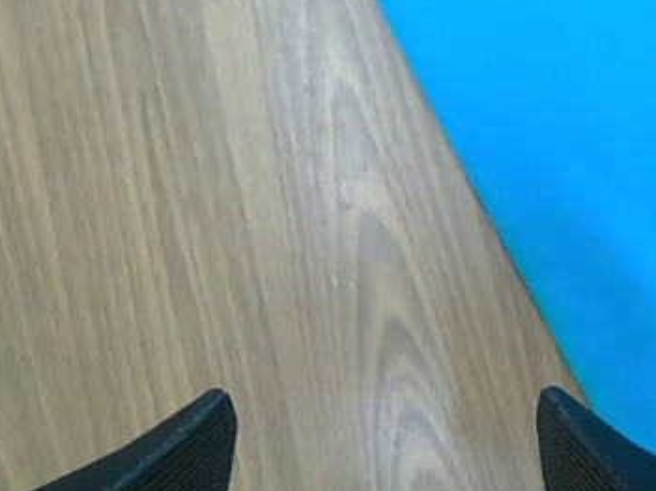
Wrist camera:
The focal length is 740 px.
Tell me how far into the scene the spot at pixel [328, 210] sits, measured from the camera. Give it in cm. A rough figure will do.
Around 25 centimetres
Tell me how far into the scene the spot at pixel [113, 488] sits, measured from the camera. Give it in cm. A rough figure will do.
Around 10 centimetres
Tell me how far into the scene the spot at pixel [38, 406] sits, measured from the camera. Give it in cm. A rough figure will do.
Around 29 centimetres
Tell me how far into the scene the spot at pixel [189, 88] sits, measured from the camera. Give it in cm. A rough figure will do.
Around 27 centimetres
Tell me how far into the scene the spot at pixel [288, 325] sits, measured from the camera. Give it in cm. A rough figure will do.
Around 25 centimetres
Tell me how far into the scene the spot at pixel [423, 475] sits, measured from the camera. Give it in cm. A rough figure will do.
Around 23 centimetres
